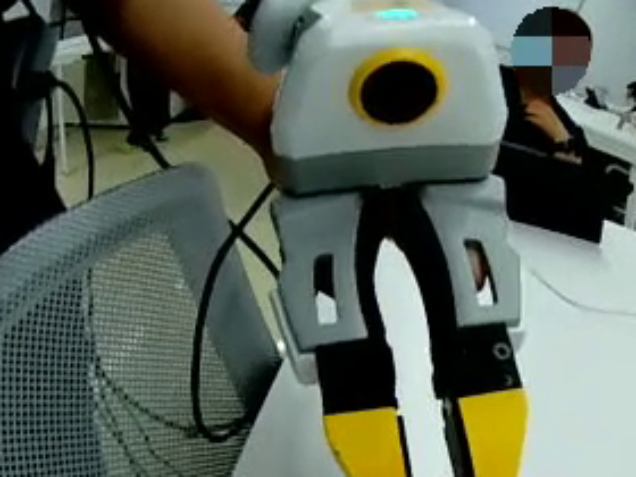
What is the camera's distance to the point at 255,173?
2869 millimetres

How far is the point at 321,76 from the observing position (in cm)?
13.7

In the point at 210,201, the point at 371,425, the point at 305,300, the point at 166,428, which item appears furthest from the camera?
the point at 210,201

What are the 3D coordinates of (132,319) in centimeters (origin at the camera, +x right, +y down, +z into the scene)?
(-11.4, 4.0, 27.4)

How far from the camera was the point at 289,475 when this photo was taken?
26.9cm

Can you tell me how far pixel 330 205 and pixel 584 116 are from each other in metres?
2.44

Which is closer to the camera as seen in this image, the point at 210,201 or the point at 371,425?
the point at 371,425

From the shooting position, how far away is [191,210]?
0.30 meters

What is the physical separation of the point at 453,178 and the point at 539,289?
1.296 ft

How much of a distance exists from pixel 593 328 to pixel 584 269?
150mm

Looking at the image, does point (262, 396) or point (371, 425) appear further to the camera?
point (262, 396)

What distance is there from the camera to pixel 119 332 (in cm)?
26.5

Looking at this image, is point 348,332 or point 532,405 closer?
point 348,332

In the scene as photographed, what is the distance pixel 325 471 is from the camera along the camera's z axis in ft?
0.89

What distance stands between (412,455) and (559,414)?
0.14 metres

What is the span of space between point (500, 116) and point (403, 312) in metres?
0.30

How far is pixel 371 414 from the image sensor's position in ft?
0.44

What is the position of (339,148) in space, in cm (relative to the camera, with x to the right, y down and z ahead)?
(0.6, -2.9, 15.4)

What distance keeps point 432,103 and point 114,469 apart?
0.26m

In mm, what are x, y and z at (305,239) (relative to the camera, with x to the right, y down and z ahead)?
(-4, 0, 167)

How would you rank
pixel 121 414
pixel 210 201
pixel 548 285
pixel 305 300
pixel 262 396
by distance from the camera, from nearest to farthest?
pixel 305 300 < pixel 121 414 < pixel 210 201 < pixel 262 396 < pixel 548 285

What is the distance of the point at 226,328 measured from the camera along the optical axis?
333 mm

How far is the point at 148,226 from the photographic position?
282mm
